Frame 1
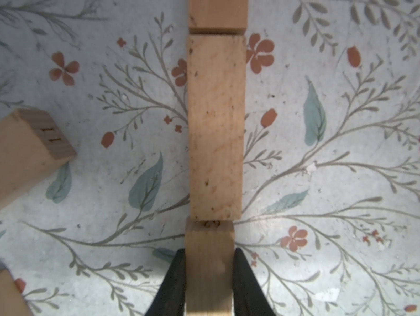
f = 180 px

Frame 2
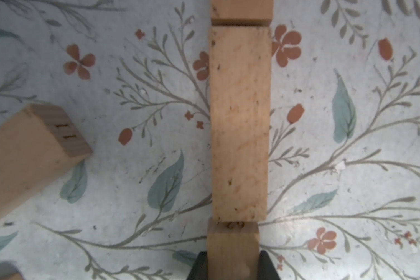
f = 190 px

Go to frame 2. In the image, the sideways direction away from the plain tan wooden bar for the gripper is right.
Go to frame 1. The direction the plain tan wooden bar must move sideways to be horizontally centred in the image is right.
